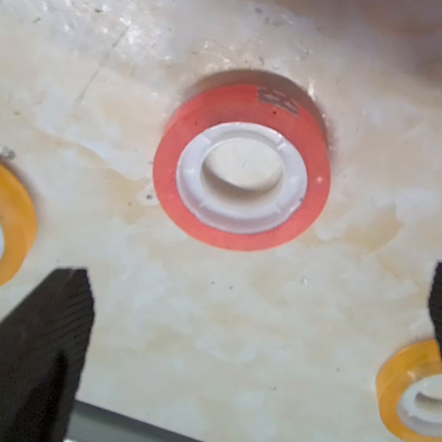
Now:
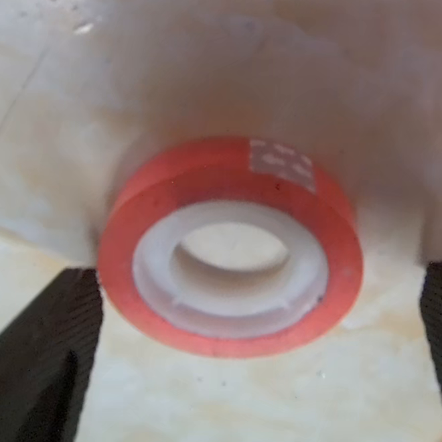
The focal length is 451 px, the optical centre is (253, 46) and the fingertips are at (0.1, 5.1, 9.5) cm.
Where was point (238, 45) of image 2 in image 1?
[252, 21]
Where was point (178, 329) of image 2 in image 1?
[202, 223]
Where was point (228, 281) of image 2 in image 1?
[239, 193]
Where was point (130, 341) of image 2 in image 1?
[164, 245]
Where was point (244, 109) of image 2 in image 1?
[254, 64]
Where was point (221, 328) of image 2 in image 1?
[232, 226]
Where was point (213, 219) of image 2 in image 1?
[231, 137]
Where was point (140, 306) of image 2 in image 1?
[178, 203]
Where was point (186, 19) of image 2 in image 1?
[220, 4]
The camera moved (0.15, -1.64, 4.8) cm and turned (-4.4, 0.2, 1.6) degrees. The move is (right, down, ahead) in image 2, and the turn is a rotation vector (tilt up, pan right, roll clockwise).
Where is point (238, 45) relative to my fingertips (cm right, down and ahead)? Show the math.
Same point in image 1: (252, 21)
Lens distortion: small
Without the rotation = (252, 21) rotated by (4.4, -0.2, -1.6) degrees = (249, -14)
Disparity in y = -14 - 45 = -59 px
Pixels from centre = -14 - 46 = -60 px
Depth = (focal length * move down - pixels from centre * move ahead) / disparity = (451 * (-1.64) - (-60) * 4.8) / (-59) = (-739.64 - (-288)) / (-59) = -451.64 / (-59) = 7.7 cm
Right of the camera = (x - centre x) * depth / focal length = (238 - 253) * 7.7 / 451 = -0.3 cm
Down from the camera = (y - centre y) * depth / focal length = (45 - 46) * 7.7 / 451 = 0.0 cm
Offset = (right, down, depth) - fingertips = (-0.3, 0.0, 7.7) - (0.1, 5.1, 9.5) = (-0.4, -5.1, -1.8) cm
If I closed now, would that point be between the fingertips? no
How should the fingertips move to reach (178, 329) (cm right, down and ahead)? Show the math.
Same point in image 1: (202, 223)
Lens distortion: small
Without the rotation = (202, 223) rotated by (4.4, -0.2, -1.6) degrees = (206, 186)
Disparity in y = 186 - 329 = -143 px
Pixels from centre = 186 - 46 = 140 px
Depth = (focal length * move down - pixels from centre * move ahead) / disparity = (451 * (-1.64) - 140 * 4.8) / (-143) = (-739.64 - 672) / (-143) = -1411.64 / (-143) = 9.9 cm
Right of the camera: about -1.7 cm
Down from the camera: about 5.8 cm
Offset = (right, down, depth) - fingertips = (-1.7, 5.8, 9.9) - (0.1, 5.1, 9.5) = (-1.8, 0.7, 0.4) cm
If I closed now, would that point be between the fingertips? yes
